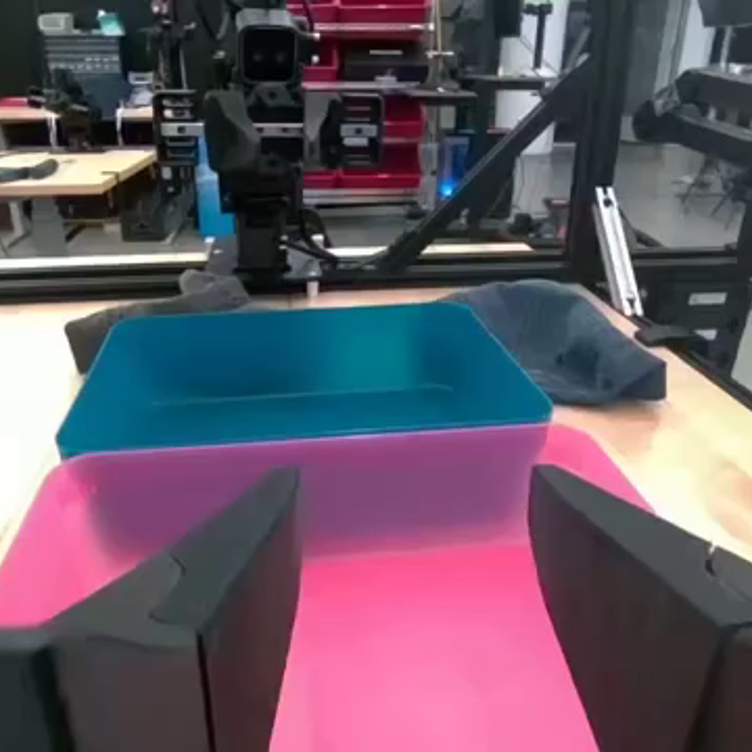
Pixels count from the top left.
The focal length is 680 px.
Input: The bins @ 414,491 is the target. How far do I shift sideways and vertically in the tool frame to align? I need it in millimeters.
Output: 18 millimeters right, then 118 millimeters down
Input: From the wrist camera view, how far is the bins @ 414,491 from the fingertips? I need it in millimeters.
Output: 247 millimeters
